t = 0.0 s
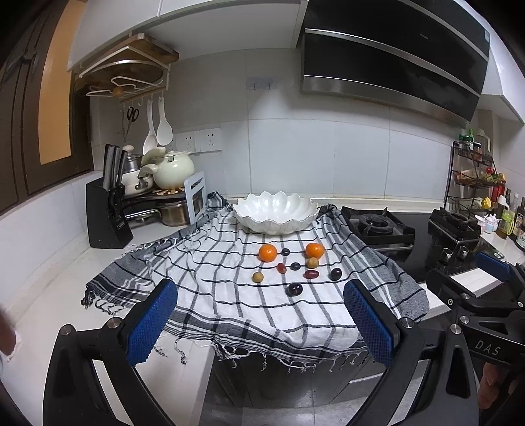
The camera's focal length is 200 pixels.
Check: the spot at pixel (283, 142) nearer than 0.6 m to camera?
No.

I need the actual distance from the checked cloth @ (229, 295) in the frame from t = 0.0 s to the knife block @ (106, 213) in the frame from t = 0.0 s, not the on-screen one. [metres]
Around 0.45 m.

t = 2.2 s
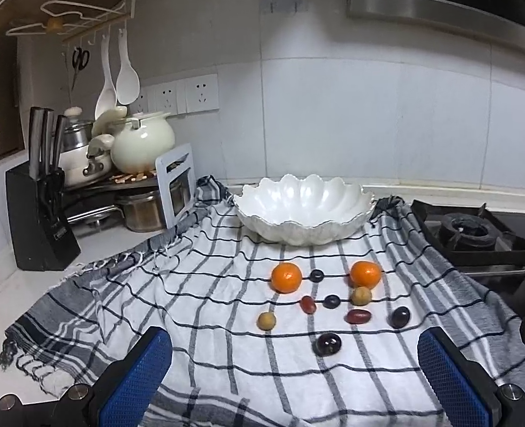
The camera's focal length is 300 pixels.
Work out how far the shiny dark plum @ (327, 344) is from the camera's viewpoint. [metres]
Around 0.30 m.

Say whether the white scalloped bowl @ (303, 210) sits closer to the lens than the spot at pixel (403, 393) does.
No.

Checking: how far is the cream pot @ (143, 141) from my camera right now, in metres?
Around 0.60 m.

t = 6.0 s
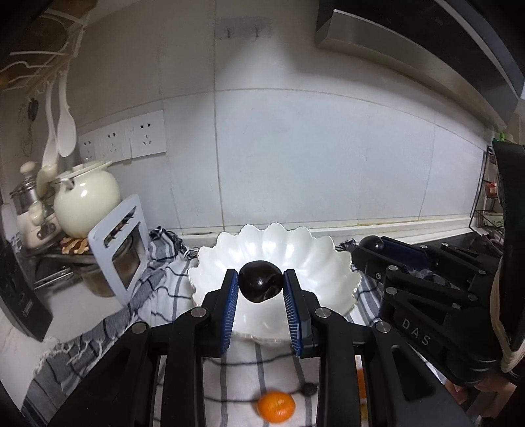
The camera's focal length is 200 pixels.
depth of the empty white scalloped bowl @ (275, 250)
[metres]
Around 0.44 m.

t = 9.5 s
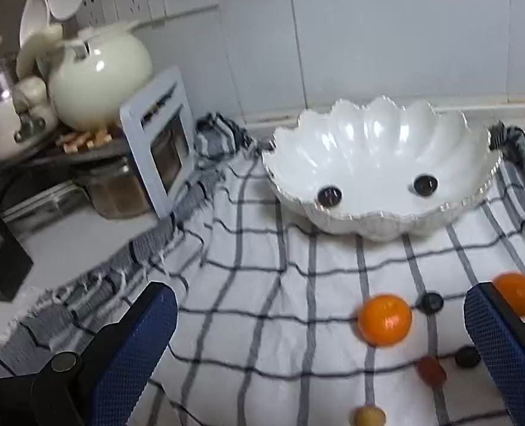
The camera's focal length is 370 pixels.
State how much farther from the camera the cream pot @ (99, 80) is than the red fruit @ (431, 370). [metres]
Around 0.17 m.

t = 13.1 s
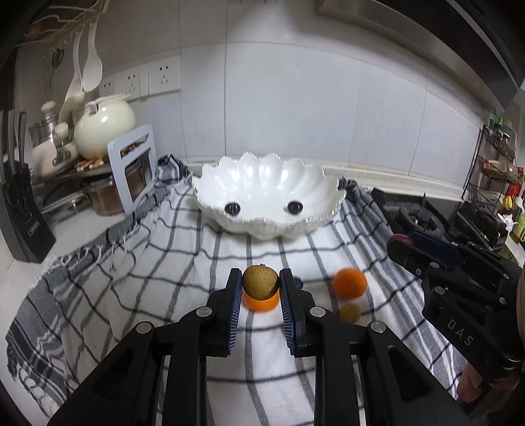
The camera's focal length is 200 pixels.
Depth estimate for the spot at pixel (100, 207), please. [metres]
Around 0.35 m.

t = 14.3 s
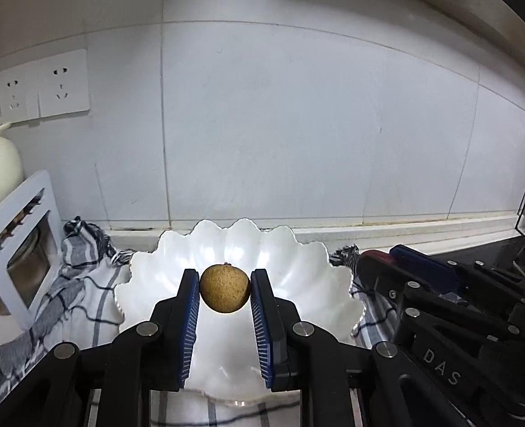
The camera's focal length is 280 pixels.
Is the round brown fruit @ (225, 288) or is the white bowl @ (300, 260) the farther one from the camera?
The white bowl.

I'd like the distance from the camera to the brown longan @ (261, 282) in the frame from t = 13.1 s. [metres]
Around 0.11 m.

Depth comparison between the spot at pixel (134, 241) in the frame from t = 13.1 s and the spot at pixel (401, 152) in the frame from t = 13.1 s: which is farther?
The spot at pixel (401, 152) in the frame from t = 13.1 s.

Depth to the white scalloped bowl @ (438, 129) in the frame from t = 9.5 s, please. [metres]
Around 0.47 m.

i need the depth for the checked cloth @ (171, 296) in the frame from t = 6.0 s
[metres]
Around 0.34 m.

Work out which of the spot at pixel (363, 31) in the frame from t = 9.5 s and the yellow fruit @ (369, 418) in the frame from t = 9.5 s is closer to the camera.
The yellow fruit @ (369, 418) in the frame from t = 9.5 s.

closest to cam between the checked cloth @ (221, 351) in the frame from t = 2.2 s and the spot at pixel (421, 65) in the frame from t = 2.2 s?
The checked cloth @ (221, 351) in the frame from t = 2.2 s.

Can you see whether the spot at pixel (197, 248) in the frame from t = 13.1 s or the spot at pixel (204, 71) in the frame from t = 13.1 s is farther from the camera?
The spot at pixel (204, 71) in the frame from t = 13.1 s.

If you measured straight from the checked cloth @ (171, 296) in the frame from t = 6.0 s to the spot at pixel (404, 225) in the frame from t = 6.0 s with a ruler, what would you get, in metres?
Around 0.63 m.

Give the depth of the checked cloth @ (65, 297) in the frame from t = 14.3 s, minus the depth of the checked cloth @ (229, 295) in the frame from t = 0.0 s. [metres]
-0.09 m.

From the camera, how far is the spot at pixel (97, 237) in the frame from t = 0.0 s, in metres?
Around 0.52 m.

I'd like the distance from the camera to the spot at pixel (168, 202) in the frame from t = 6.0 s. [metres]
Around 0.42 m.

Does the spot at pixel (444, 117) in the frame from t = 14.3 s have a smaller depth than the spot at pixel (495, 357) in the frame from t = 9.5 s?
No.

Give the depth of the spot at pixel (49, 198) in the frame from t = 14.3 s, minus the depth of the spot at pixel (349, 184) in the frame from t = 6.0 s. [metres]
-0.12 m.

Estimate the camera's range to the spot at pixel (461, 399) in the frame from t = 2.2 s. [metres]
Around 0.06 m.

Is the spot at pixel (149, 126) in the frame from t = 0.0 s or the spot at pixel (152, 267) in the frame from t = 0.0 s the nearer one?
The spot at pixel (152, 267) in the frame from t = 0.0 s.

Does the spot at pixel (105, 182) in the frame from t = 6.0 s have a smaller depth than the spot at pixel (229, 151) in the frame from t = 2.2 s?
Yes.

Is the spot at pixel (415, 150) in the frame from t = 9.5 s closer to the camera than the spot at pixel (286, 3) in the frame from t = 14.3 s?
No.

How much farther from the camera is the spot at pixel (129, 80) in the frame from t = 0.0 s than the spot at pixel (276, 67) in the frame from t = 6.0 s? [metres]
0.10 m.

